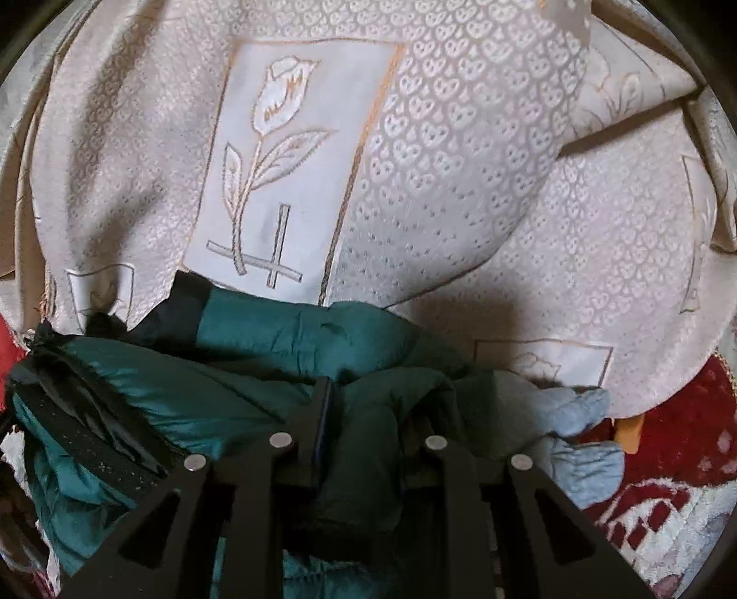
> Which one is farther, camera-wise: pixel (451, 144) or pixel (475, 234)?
pixel (475, 234)
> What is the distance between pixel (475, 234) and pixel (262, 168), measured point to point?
12.7 centimetres
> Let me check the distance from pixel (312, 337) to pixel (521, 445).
12.7 centimetres
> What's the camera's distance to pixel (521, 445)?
12.0 centimetres
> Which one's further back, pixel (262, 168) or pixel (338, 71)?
pixel (262, 168)
